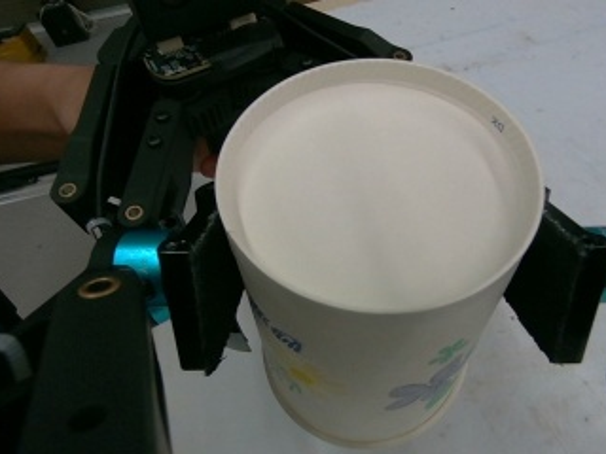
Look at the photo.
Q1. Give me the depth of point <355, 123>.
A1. Around 91 mm

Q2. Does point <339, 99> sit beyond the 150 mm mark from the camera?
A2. No

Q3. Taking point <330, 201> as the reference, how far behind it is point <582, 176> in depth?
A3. Around 181 mm

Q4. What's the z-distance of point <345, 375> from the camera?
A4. Around 82 mm

